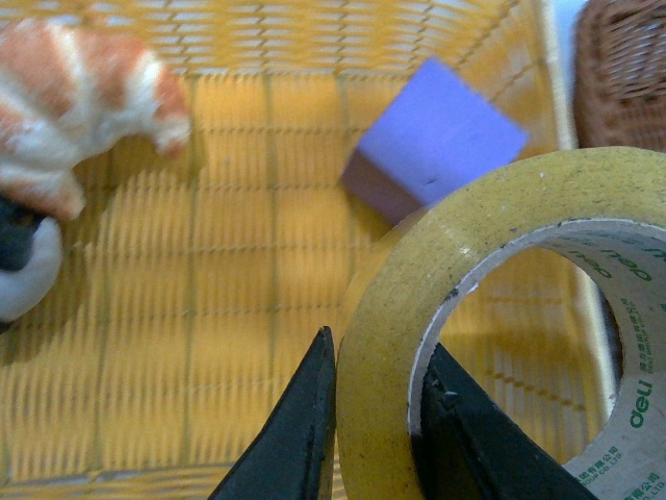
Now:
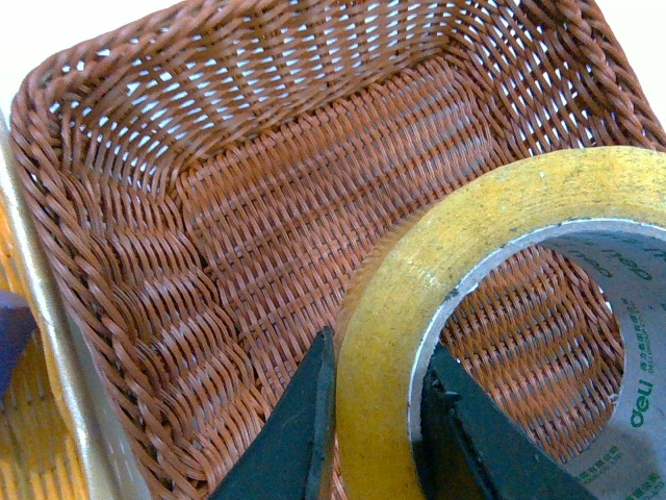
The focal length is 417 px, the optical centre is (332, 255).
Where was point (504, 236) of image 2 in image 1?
moved
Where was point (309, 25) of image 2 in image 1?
out of view
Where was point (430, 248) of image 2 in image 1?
moved
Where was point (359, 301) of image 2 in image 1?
moved
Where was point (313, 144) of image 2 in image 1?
out of view
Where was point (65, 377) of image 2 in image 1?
hidden
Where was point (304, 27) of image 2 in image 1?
out of view
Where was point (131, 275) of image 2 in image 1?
hidden
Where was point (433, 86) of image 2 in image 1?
out of view
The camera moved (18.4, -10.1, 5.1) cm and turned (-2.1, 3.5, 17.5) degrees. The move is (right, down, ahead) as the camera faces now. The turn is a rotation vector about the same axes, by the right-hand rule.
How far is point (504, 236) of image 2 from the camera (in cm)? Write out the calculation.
Same point in image 1: it moved, so can't triangulate
Depth by eye ≈ 8.2 cm
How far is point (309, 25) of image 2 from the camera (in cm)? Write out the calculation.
Same point in image 1: out of view, so can't triangulate
Depth by eye ≈ 18.6 cm
